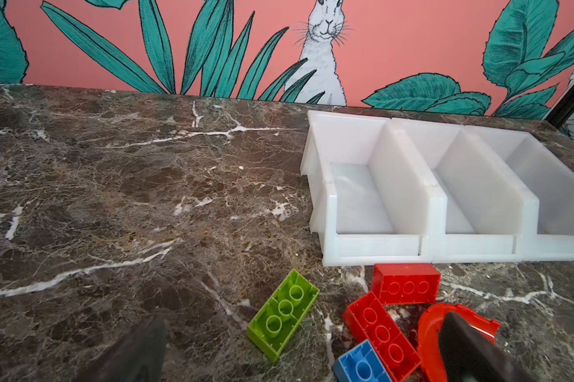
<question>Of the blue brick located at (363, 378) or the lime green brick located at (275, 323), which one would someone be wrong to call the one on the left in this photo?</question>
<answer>the blue brick</answer>
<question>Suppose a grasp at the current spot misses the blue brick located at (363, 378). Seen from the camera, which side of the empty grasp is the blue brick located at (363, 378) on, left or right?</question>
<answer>right</answer>
